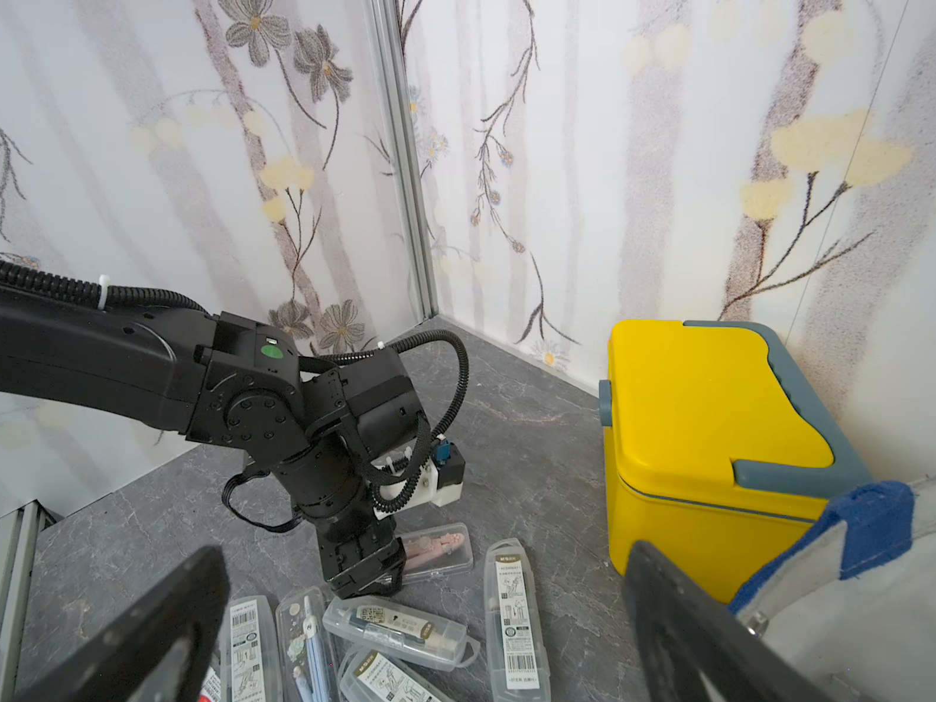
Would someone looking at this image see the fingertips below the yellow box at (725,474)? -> Yes.
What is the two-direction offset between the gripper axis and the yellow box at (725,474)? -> Move 9 inches right and 5 inches down.
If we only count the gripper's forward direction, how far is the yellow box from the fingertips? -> 6 inches in the pointing direction.
